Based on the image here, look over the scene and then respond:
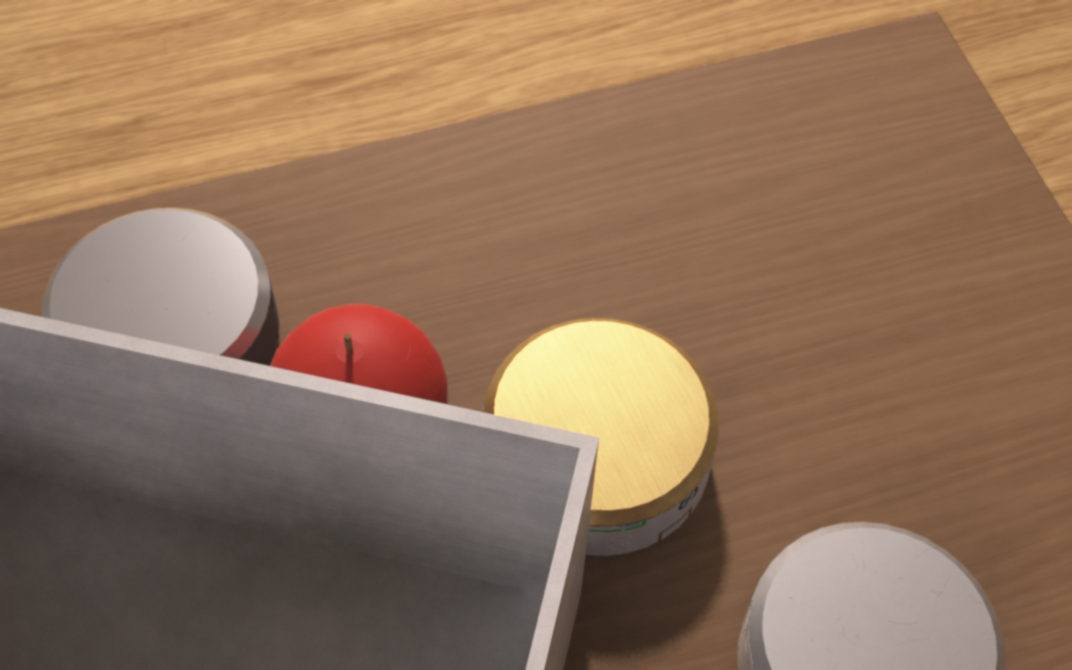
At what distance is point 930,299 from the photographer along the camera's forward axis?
0.592 m

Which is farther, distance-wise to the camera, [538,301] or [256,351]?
[538,301]

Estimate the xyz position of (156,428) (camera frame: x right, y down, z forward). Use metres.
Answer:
(-0.124, 0.030, 0.476)

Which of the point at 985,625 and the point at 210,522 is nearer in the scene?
the point at 985,625

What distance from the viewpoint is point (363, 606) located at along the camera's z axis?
51.5 centimetres

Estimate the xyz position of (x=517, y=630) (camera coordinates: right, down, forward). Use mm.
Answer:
(-7, 104, 512)

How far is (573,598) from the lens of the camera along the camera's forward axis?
470mm

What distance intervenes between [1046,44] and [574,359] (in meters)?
1.290

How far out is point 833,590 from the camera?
48.8 cm

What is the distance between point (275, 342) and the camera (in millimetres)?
565

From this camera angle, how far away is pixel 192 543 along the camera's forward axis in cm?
52.7

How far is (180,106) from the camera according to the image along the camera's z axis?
157.3cm

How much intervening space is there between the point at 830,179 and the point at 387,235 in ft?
0.624

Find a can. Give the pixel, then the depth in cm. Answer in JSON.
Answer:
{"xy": [629, 415], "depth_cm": 52.1}

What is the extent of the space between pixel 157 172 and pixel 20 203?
0.462ft

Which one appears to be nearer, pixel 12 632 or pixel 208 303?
pixel 12 632

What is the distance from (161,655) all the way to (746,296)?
0.264m

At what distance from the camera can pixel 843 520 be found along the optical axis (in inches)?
21.24
